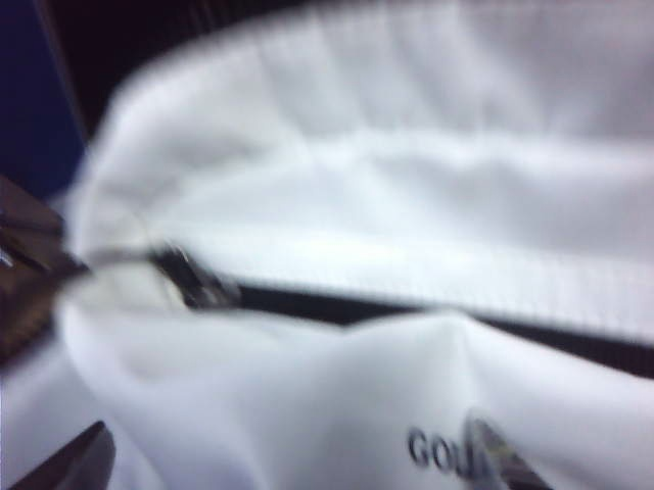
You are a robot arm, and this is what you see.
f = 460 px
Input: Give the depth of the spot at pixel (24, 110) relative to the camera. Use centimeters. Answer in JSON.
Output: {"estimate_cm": 48.1}
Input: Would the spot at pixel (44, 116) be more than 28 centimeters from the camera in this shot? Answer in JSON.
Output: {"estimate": true}
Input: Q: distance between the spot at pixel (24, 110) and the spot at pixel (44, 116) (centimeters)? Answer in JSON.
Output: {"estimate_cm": 2.0}
